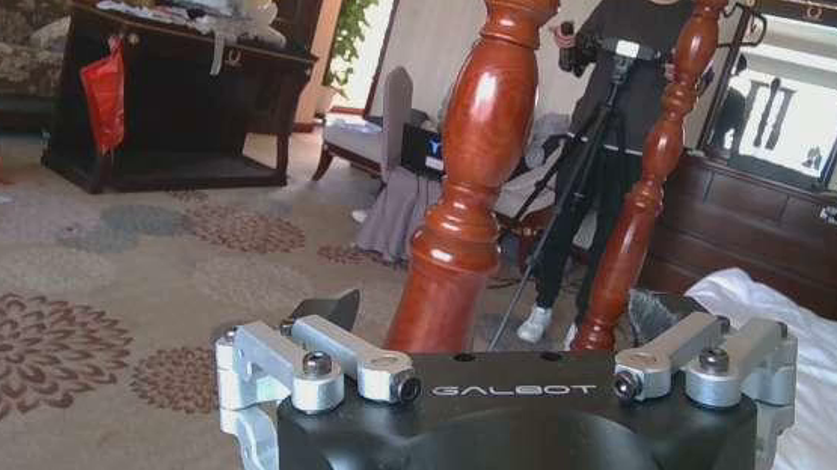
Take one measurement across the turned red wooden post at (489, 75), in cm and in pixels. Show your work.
Real span ≈ 6.9 cm
Edge pixels: (462, 68), (536, 88)
Span in the image = √((536 - 462)² + (88 - 68)²) = 77 px
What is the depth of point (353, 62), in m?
5.718
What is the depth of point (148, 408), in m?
1.421
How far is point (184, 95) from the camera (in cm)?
324.1
